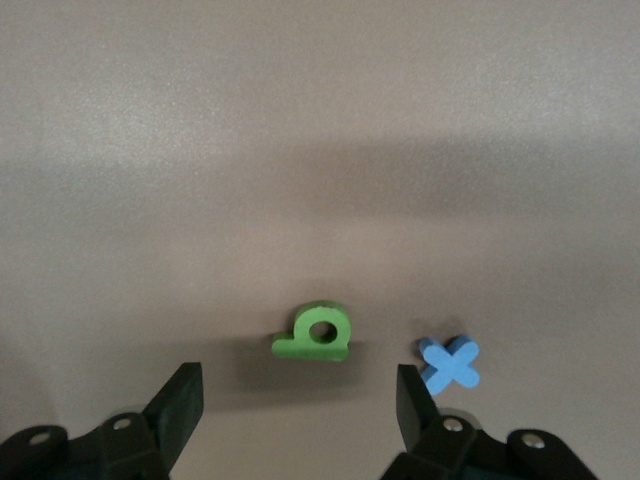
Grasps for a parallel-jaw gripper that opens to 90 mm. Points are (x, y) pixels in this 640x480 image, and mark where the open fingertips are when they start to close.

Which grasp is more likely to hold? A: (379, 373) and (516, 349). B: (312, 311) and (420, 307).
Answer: A

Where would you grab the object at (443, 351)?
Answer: [[394, 365], [497, 357]]

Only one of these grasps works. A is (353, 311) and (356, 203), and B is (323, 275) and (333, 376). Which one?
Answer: B

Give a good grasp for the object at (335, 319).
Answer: [[309, 374], [313, 275]]

